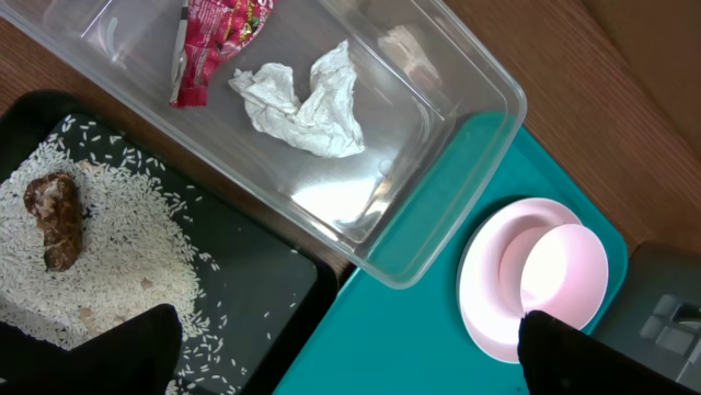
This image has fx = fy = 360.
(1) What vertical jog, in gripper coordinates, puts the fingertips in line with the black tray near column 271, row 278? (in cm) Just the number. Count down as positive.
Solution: 13.8
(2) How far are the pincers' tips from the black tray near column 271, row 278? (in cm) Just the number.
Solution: 24.9
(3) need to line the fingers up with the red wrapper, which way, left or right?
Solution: left
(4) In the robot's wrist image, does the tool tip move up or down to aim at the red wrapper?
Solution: up
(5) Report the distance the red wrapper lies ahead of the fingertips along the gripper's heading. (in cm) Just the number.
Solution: 24.0
